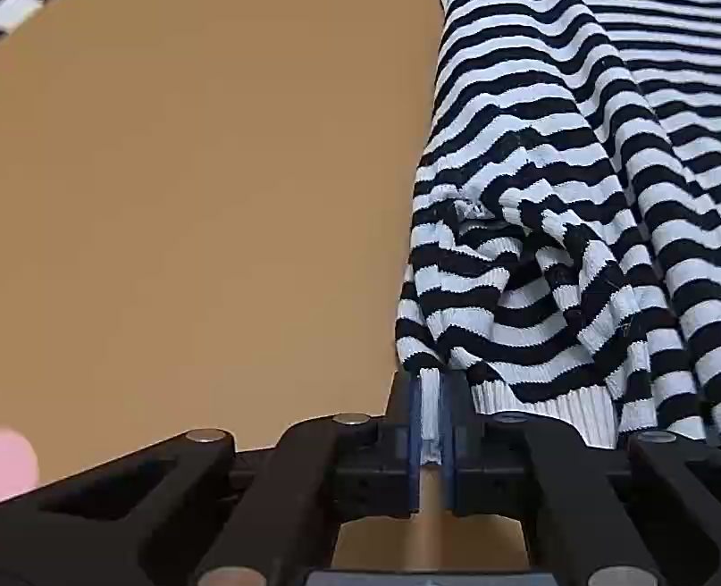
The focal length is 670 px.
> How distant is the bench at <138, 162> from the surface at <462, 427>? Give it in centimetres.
14.1cm
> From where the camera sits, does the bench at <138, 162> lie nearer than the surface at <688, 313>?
No
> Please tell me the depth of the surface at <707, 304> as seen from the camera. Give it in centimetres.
15.6cm
